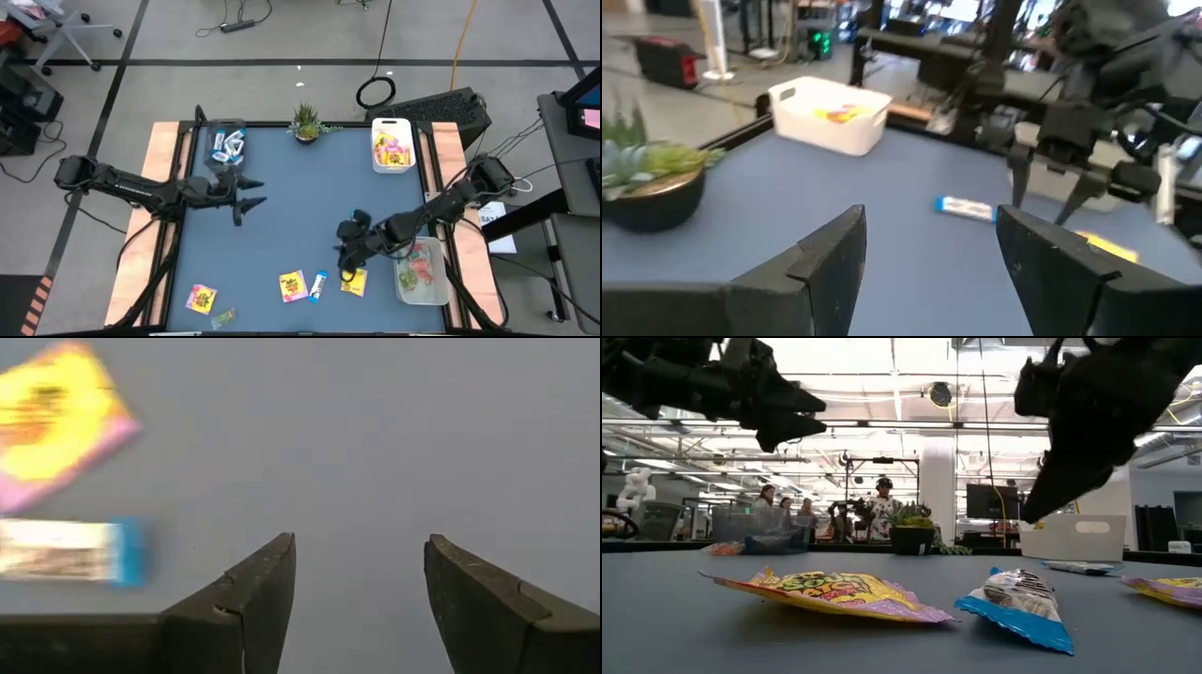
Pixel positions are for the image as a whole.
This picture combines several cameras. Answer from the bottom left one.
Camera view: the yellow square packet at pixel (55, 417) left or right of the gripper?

Left.

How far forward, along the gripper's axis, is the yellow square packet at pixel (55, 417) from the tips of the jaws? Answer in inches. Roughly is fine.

Approximately 4 inches.

